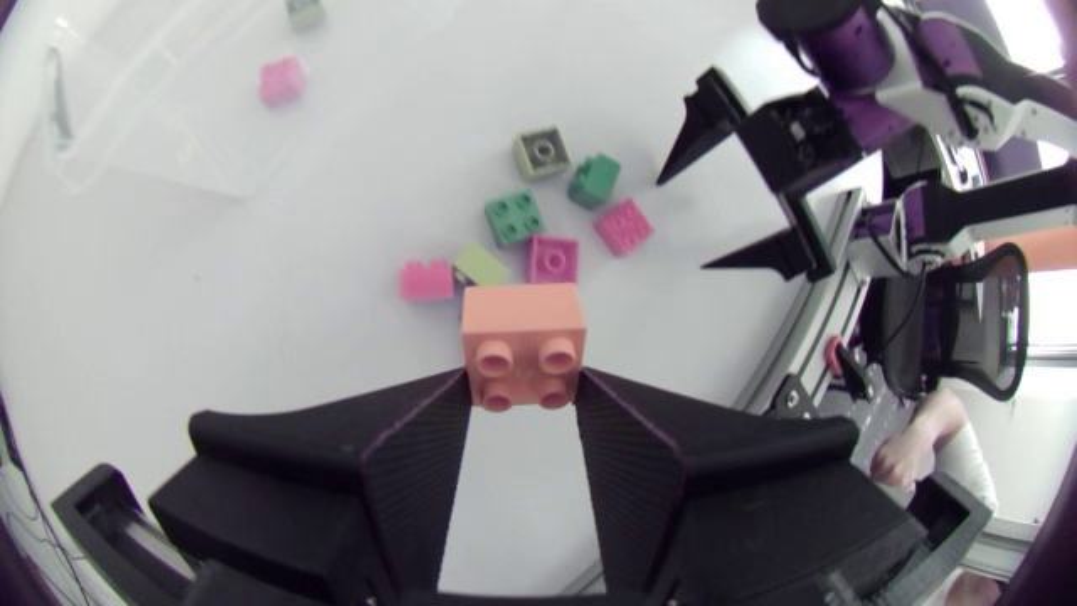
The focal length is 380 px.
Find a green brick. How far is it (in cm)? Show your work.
Position in the image: (514, 217)
Edge pixels: (490, 228), (537, 209)
Apparent span = √((537 - 490)² + (228 - 209)²) = 51 px
Actual span ≈ 3.4 cm
Depth = focal length · actual span / apparent span = 380 · 3.4 / 51 = 25.3 cm
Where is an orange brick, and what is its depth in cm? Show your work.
Position in the image: (525, 329)
Edge pixels: (465, 349), (583, 344)
Apparent span = √((583 - 465)² + (349 - 344)²) = 118 px
Actual span ≈ 3.1 cm
Depth = focal length · actual span / apparent span = 380 · 3.1 / 118 = 10.0 cm
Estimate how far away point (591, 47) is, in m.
0.29
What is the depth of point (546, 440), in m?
0.26
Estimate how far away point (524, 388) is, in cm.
10.1
